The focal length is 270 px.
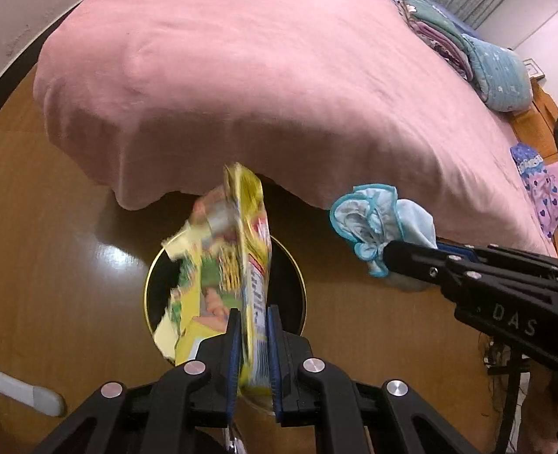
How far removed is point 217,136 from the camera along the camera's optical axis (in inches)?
11.55

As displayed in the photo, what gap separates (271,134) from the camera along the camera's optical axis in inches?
11.95

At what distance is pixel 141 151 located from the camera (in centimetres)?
28.9

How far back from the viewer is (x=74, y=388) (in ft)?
1.22

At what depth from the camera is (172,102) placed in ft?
0.82

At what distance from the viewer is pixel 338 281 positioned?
0.73 metres

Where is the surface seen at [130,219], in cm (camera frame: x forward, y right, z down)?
(56.0, -34.2, -2.2)

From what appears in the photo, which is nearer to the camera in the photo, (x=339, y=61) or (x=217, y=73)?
(x=217, y=73)

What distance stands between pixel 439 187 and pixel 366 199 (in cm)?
36.3

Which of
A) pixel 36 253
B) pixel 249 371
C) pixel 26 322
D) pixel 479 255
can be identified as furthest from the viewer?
pixel 36 253

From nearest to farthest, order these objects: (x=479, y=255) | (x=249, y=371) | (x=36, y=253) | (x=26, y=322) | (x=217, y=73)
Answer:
(x=249, y=371)
(x=479, y=255)
(x=217, y=73)
(x=26, y=322)
(x=36, y=253)

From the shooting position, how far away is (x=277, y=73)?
285 millimetres

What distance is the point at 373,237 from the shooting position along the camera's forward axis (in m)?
0.17

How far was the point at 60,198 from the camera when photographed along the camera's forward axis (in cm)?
49.7

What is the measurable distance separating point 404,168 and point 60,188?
748 mm

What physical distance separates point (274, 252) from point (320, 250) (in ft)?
1.10

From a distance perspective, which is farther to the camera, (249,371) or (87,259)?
(87,259)

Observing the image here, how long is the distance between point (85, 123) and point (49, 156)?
1.503 feet

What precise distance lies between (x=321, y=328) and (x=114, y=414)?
0.67m

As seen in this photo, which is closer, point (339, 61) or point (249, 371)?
point (249, 371)

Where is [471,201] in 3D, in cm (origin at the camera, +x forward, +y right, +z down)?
(46.5, 41.2, -6.4)

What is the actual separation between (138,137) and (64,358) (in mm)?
496

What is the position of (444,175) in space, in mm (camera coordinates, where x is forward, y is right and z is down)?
(414, 299, -97)
